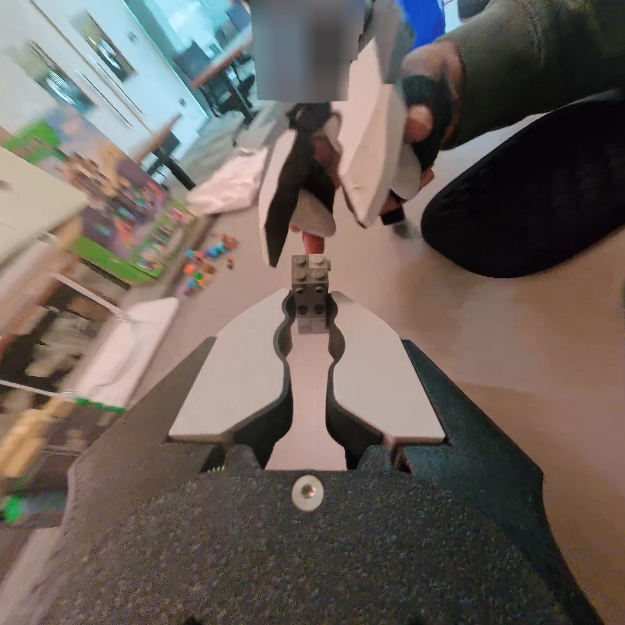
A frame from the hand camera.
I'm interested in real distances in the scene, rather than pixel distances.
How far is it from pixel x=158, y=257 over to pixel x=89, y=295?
0.158 metres
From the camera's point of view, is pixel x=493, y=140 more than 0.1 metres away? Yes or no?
Yes
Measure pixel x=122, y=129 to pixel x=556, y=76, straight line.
5.865 metres
